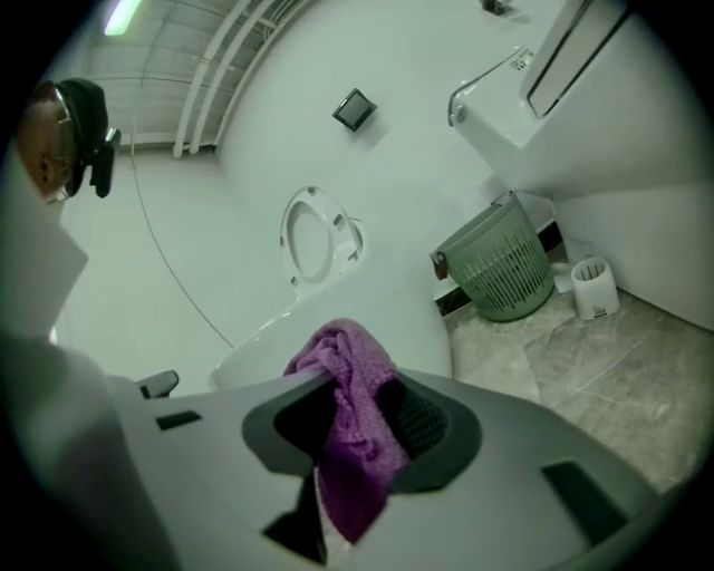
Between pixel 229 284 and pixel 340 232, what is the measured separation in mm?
879

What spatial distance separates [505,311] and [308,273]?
0.651 m

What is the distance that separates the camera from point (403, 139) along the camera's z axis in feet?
1.983

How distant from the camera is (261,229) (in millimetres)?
1198

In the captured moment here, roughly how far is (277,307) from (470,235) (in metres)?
1.097

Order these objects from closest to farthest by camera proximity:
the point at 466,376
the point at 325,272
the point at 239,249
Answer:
1. the point at 466,376
2. the point at 325,272
3. the point at 239,249

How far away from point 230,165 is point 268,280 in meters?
1.251

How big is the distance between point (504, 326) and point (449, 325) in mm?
285

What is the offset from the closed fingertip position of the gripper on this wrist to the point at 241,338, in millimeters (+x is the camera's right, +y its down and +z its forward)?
(-659, 240, 680)

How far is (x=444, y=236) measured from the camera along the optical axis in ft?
2.236

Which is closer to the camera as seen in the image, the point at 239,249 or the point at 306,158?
the point at 306,158

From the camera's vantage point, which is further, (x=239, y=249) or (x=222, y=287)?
(x=239, y=249)

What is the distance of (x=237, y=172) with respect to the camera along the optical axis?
3.691ft

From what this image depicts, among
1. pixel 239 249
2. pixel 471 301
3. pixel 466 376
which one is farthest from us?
pixel 239 249

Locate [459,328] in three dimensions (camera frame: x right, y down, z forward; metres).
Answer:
(0.387, 0.175, 0.617)

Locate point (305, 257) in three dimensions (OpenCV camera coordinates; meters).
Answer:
(-0.222, -0.108, 0.622)

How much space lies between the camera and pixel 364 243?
41.0 cm

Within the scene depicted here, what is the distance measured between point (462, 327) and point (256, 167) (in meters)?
1.662

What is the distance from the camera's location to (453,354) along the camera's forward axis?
515mm

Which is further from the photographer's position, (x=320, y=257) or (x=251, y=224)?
(x=251, y=224)

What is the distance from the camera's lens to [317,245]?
57.9 centimetres

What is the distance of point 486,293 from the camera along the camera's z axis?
1.411 ft

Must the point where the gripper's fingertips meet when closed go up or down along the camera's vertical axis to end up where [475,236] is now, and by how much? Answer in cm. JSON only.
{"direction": "up", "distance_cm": 17.0}

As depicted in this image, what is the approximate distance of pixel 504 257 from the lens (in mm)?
342

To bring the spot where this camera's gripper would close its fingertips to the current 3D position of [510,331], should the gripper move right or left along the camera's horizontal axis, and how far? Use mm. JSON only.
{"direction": "right", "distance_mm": 433}

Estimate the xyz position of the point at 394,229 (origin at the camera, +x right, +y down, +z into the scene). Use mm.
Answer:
(149, -267, 774)

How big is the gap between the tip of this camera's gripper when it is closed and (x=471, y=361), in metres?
0.484
